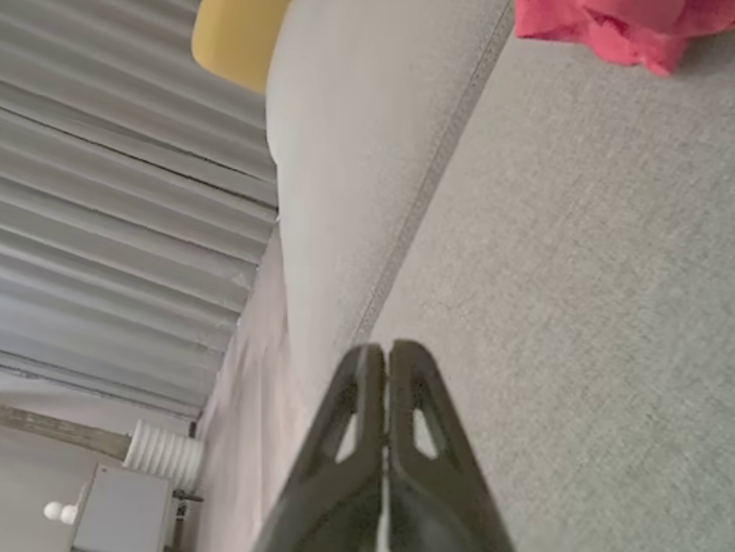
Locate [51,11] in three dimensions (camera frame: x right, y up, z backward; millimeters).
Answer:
(-1438, 1202, -3372)

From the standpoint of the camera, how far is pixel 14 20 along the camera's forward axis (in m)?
3.370

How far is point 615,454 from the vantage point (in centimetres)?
18.9

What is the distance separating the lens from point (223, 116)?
11.918 feet

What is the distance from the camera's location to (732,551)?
0.150 m

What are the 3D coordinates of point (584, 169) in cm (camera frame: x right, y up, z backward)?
(7.5, 3.6, -25.2)

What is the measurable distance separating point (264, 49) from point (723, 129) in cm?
270.6

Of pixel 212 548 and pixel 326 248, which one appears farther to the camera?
pixel 212 548

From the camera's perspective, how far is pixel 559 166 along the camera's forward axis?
26.9 cm

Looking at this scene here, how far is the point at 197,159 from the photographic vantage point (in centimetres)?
369.3

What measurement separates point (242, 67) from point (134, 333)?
5.945ft

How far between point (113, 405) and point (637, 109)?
419.3 centimetres

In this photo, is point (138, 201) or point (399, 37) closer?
point (399, 37)

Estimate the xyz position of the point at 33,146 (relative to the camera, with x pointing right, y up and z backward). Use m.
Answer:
(-1.619, 0.628, -3.579)

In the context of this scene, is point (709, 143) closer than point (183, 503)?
Yes

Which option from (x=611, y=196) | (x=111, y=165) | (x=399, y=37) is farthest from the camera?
(x=111, y=165)

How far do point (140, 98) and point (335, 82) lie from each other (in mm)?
2886

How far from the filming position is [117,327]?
3.963 meters

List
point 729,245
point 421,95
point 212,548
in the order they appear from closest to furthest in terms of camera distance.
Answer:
point 729,245
point 421,95
point 212,548

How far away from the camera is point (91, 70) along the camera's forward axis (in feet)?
11.441

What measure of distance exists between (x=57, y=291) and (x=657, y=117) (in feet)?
13.193

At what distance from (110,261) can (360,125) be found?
11.142 ft

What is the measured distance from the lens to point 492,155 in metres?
0.344
